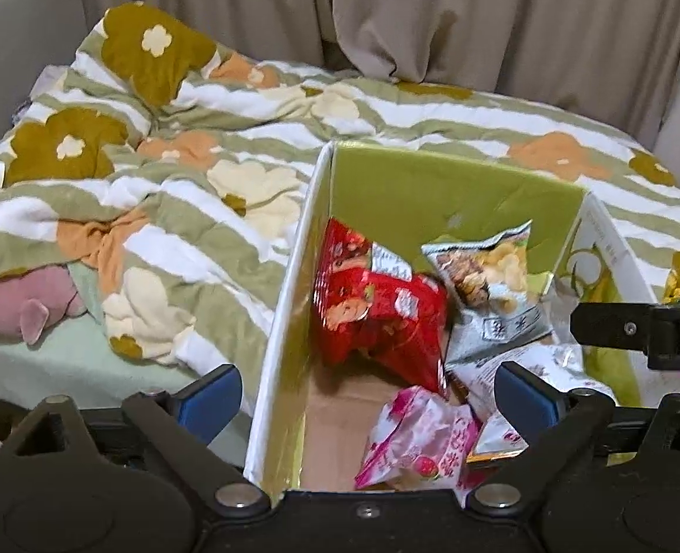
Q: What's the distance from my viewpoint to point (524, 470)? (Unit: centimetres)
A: about 7 centimetres
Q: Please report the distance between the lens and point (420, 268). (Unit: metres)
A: about 0.41 metres
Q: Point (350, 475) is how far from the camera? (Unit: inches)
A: about 11 inches
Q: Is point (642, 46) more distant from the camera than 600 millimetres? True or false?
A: true
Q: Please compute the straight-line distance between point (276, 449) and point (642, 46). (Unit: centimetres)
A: about 161 centimetres
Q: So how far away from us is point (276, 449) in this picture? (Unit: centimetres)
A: about 20 centimetres
